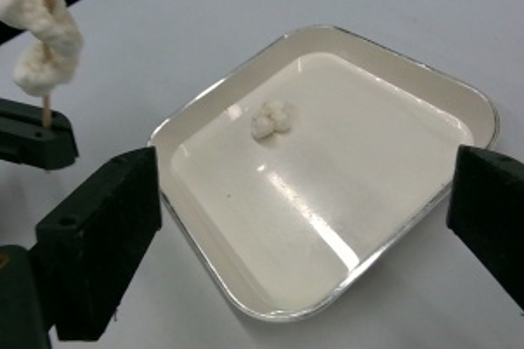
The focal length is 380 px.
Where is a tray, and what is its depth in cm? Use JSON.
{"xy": [476, 106], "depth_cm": 18.0}
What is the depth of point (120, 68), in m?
0.334
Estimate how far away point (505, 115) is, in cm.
18.9
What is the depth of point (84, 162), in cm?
26.5
